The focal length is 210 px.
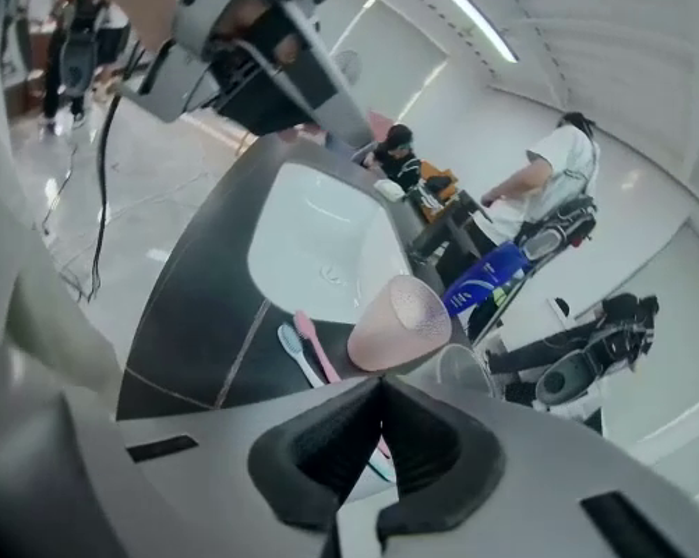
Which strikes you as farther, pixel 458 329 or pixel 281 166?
pixel 281 166

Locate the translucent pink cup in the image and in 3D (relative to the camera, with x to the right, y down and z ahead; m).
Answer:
[398, 324], at (0.040, 0.038, 0.171)

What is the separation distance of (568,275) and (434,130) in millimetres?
3721

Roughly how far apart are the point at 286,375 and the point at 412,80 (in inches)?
190.41

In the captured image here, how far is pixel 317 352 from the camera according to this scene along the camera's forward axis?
8.19 inches

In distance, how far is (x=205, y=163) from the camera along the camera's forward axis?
144.9 centimetres

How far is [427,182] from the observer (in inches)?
125.41

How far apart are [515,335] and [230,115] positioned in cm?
229.4

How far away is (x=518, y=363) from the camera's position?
132.8 cm

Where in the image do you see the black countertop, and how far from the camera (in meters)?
(194, 324), 0.174 meters

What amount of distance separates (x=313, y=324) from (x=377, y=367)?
85 mm

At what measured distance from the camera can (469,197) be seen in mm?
359

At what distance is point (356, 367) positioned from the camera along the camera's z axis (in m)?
0.228

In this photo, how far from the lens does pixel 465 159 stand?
3.041m

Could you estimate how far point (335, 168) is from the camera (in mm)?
589

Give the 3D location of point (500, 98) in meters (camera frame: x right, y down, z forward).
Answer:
(2.602, -3.324, 2.453)

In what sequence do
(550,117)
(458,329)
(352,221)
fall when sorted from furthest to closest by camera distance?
(550,117) → (352,221) → (458,329)

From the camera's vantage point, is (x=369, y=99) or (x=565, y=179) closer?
(x=565, y=179)

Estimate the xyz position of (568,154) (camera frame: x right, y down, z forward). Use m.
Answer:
(0.775, -0.458, 0.440)
